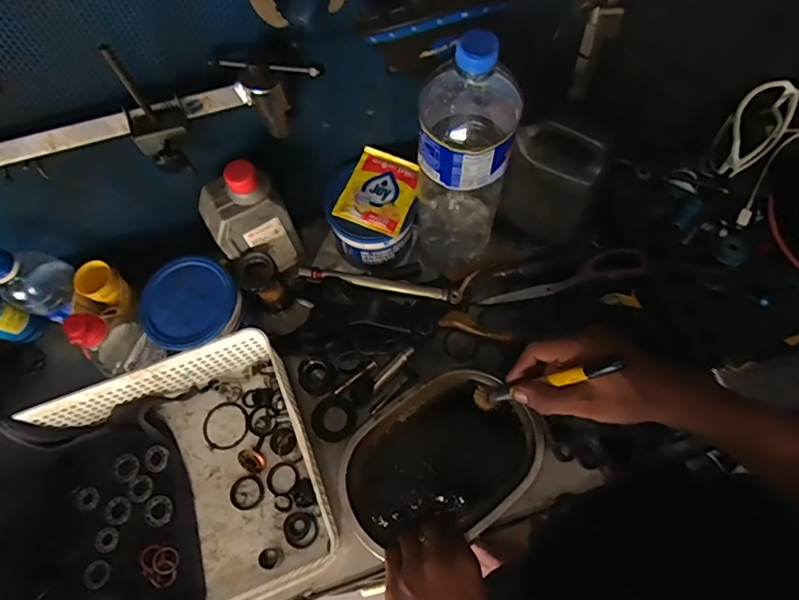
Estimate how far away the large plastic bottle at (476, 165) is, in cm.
50.5
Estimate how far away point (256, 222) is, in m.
0.520
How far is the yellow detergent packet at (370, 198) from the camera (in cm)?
56.7
